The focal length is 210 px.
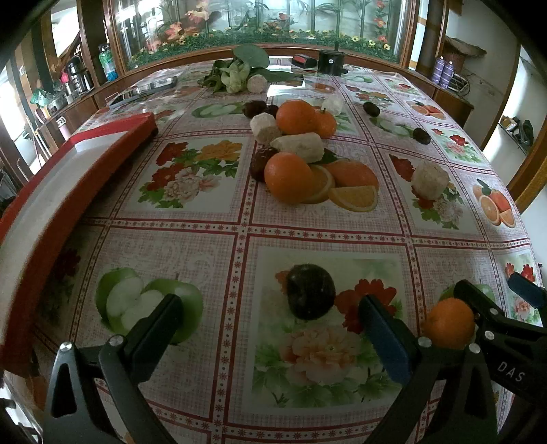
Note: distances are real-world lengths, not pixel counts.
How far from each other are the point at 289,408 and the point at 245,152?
0.197 meters

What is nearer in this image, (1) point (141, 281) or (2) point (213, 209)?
(1) point (141, 281)

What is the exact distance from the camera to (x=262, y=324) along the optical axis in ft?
0.347

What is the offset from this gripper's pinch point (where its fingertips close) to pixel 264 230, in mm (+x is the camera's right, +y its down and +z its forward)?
(-3, -38, 7)

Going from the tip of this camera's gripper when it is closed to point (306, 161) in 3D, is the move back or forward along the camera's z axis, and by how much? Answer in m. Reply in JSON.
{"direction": "forward", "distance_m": 0.029}

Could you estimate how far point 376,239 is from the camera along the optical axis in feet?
0.439

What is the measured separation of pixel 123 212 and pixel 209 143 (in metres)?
0.106

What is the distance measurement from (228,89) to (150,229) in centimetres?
25.7

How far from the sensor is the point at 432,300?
0.354 ft

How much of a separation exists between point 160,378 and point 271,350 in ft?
0.216

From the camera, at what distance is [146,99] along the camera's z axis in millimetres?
307

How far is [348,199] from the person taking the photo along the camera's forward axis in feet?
0.501

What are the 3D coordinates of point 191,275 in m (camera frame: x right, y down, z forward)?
(-0.048, 0.025, 0.120)

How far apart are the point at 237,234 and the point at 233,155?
8.6 cm

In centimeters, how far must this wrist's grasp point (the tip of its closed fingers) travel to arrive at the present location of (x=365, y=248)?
6.9

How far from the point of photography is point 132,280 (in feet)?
0.383

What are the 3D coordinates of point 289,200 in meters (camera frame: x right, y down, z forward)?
(0.012, -0.023, 0.138)

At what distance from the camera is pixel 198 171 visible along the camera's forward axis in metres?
0.169

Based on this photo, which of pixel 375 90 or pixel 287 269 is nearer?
pixel 287 269

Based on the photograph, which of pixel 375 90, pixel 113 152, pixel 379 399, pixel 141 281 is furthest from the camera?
pixel 375 90

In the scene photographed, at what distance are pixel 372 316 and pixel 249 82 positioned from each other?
1.071ft

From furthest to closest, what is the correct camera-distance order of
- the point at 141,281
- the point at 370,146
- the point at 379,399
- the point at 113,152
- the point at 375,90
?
the point at 375,90 → the point at 370,146 → the point at 113,152 → the point at 141,281 → the point at 379,399

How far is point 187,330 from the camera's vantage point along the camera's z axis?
0.336ft

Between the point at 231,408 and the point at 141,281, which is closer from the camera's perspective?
the point at 231,408

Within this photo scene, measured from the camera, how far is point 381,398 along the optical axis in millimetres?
78

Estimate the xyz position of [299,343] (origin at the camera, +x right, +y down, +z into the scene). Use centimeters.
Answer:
(1.5, 5.7, 10.0)

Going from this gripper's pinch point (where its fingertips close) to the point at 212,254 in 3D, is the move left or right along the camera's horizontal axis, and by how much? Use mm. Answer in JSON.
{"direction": "left", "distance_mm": 36}
